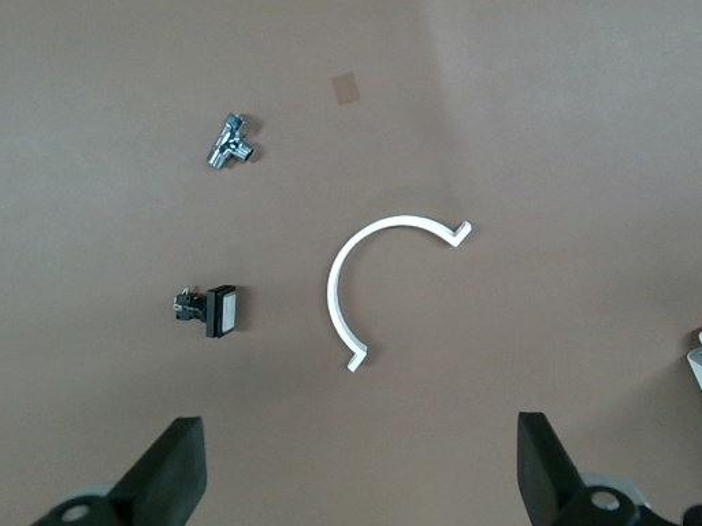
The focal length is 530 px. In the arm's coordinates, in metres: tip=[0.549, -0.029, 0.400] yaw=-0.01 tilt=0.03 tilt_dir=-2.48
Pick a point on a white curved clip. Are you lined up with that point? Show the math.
White curved clip: pixel (407, 219)
Where the gripper would land: (397, 241)
Gap right in the picture ≈ 0.011 m
Gap up in the picture ≈ 0.024 m
Picture right, in the arm's axes = (cos(yaw), sin(yaw)) = (cos(-0.01), sin(-0.01)) = (1.000, -0.010)
Picture up, in the arm's axes = (-sin(yaw), cos(yaw)) = (0.010, 1.000)
Move = gap right × picture right + gap up × picture up = 0.011 × (1.000, -0.010) + 0.024 × (0.010, 1.000) = (0.011, 0.024) m
Target = tip + move = (0.549, -0.029) + (0.011, 0.024) = (0.560, -0.005) m
Length of the move = √(0.011² + 0.024²) = 0.026 m
Lined up (within 0.02 m)? 0.026 ≥ 0.02, so no
